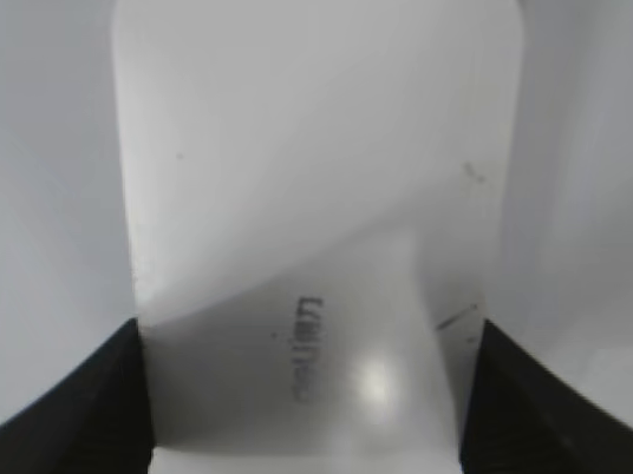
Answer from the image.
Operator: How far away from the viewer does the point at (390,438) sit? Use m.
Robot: 0.108 m
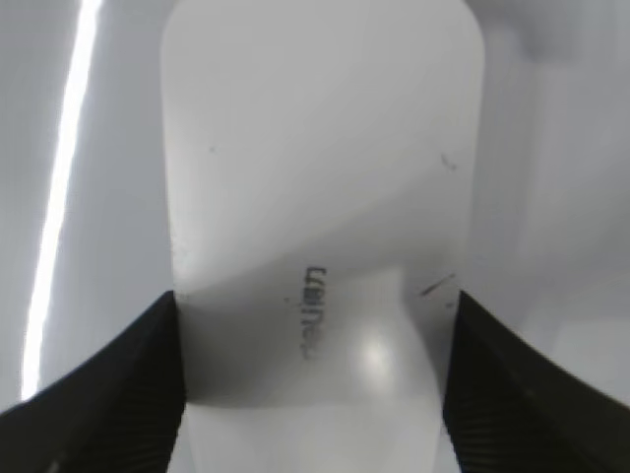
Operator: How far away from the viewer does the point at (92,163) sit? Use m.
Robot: 0.124 m
